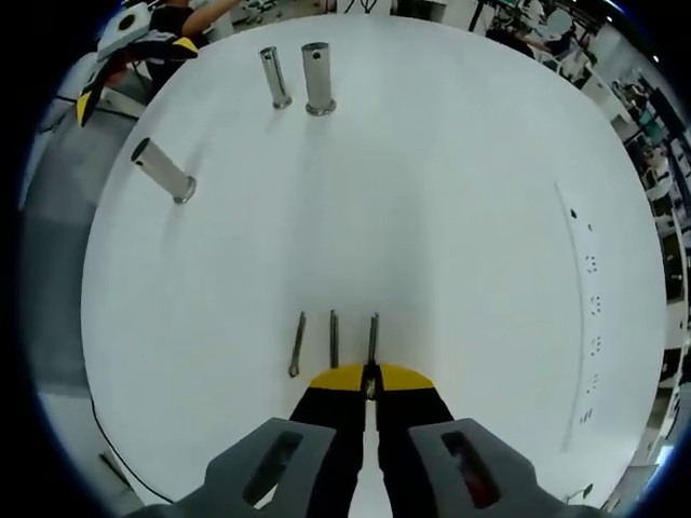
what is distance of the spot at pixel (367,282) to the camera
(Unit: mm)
Estimated at 133 millimeters.
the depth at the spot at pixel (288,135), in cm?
15.6 centimeters from the camera.
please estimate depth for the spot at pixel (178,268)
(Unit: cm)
I'd estimate 12.9 centimeters.
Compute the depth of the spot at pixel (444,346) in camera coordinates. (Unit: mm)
126 millimeters from the camera.
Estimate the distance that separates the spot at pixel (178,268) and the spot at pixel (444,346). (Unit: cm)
Roughly 19.0 centimeters.
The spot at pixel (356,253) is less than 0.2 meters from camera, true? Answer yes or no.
Yes.
